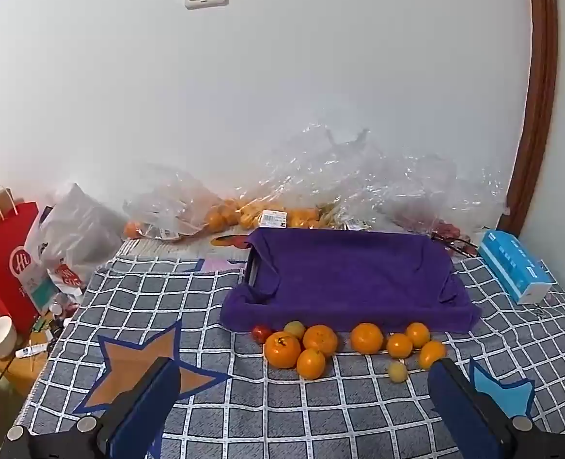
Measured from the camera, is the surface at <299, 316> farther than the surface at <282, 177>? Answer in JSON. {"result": false}
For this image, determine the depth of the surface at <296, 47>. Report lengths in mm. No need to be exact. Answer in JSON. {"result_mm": 521}
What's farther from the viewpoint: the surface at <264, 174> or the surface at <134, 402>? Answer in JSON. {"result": "surface at <264, 174>"}
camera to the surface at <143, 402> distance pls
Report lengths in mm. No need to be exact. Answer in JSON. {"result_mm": 71}
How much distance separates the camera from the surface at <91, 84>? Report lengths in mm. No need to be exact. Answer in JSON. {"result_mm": 525}
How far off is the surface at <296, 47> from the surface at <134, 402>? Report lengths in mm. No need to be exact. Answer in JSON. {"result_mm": 620}
